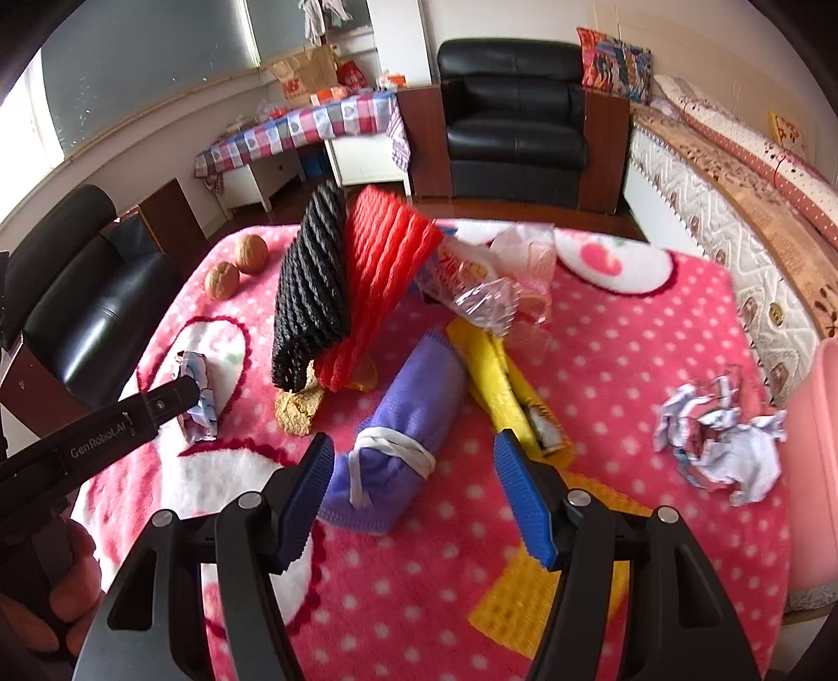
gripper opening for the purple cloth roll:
36mm.
